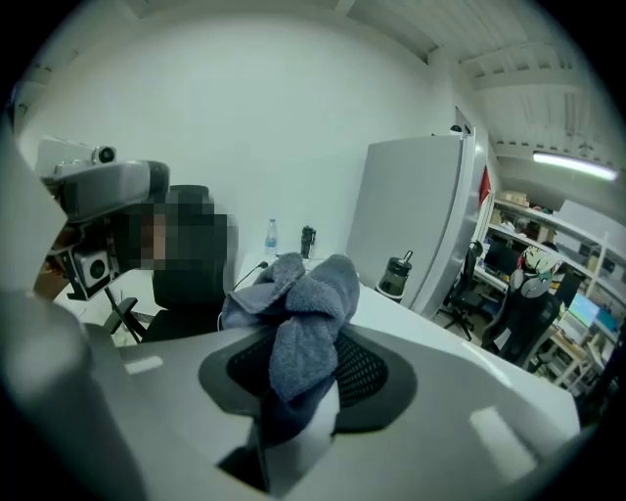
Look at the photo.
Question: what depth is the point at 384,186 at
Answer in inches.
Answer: approximately 25.4 inches

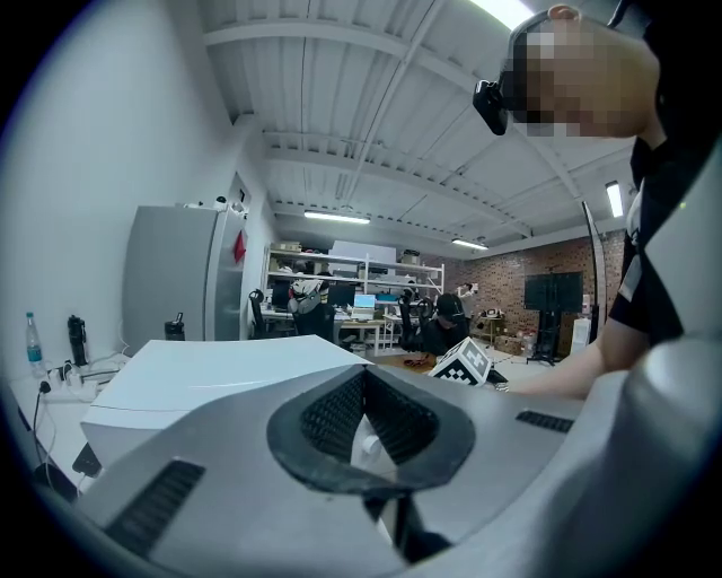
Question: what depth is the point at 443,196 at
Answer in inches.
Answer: approximately 92.8 inches

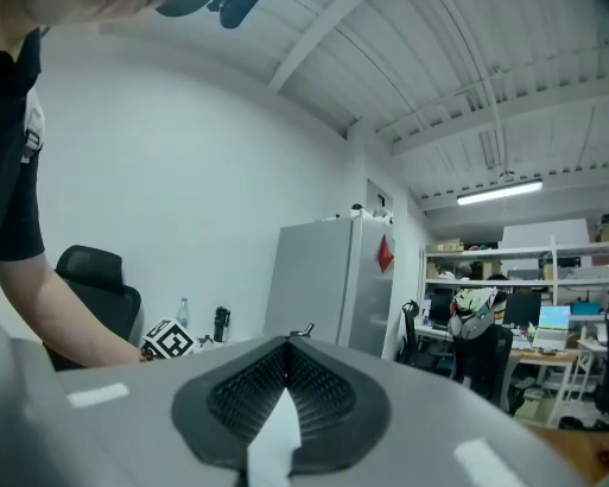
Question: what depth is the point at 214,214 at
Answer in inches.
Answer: approximately 38.3 inches

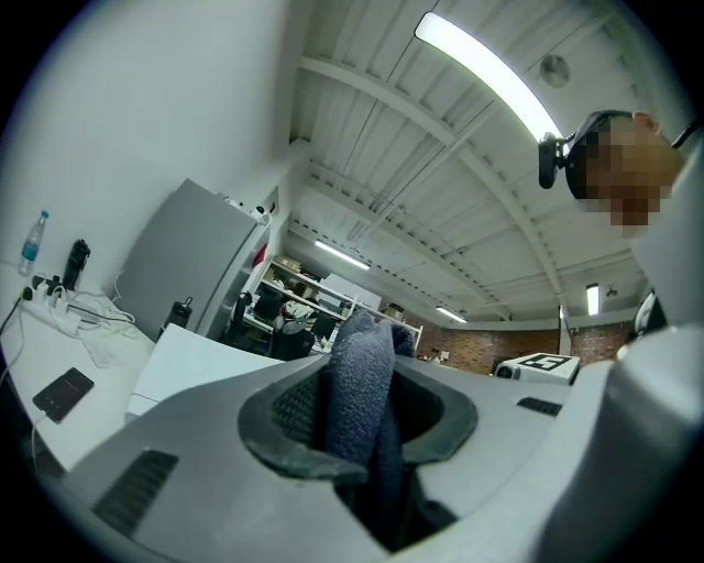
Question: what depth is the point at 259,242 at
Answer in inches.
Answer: approximately 31.7 inches

